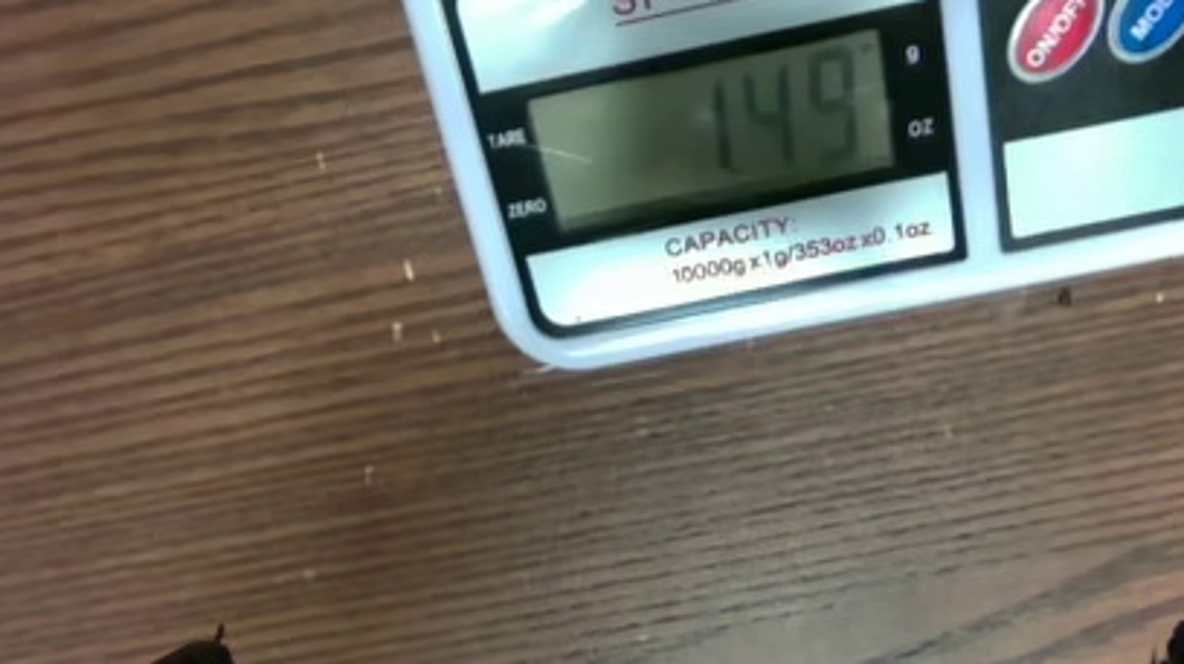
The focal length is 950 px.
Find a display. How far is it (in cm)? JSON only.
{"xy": [724, 131], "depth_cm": 13.9}
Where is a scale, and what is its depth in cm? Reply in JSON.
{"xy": [854, 79], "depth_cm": 13.6}
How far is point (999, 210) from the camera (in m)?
0.144
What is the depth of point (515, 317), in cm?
14.8
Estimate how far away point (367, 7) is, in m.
0.151
